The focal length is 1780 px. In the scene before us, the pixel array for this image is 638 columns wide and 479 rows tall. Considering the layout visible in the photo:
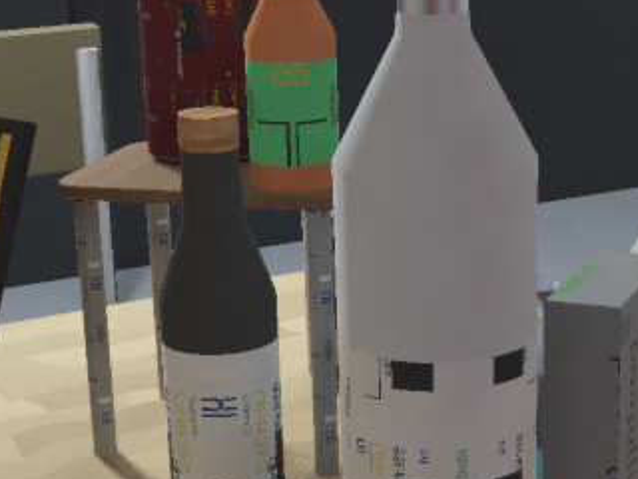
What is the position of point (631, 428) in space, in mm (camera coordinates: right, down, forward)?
(144, 87, 814)

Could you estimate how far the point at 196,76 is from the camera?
104.7 centimetres

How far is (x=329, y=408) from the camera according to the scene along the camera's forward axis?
1020mm

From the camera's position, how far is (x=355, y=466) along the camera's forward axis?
0.778 metres

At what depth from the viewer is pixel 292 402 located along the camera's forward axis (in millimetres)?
1155

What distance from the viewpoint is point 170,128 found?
1061 mm

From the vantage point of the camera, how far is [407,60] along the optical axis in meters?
0.738

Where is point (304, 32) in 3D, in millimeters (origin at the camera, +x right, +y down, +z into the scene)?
(-8, -111, 973)

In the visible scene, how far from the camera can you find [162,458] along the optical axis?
1.068 metres

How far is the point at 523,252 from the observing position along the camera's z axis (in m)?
0.749
